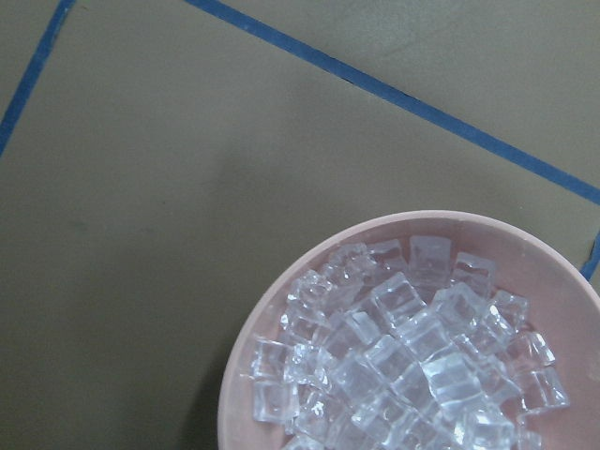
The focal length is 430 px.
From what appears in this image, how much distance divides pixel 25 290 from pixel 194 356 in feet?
0.40

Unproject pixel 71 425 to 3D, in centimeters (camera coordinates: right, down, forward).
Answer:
(-15.8, 13.9, 29.8)

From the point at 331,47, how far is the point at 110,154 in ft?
0.55

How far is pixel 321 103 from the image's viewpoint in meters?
0.30

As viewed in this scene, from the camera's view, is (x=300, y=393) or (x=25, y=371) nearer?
(x=300, y=393)

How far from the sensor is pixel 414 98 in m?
0.30

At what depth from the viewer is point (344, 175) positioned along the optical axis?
0.982 ft

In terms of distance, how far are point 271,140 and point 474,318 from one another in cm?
17.1

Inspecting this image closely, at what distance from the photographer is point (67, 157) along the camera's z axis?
29.2 centimetres

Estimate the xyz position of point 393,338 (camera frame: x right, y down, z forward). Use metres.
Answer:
(0.052, 0.066, 0.247)

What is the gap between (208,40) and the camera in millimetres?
293

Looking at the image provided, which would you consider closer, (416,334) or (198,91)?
(416,334)

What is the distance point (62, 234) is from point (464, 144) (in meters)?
0.28

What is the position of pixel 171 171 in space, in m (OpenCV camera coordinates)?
(-0.089, -0.036, 0.295)

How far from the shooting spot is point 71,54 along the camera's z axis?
29.0 cm

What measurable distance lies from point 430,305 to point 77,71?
0.27 m

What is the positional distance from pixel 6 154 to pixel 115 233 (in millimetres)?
90

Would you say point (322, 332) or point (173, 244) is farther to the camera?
point (173, 244)

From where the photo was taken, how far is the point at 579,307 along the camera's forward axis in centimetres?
22.0

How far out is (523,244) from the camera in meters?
0.21

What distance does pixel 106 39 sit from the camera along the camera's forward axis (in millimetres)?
290
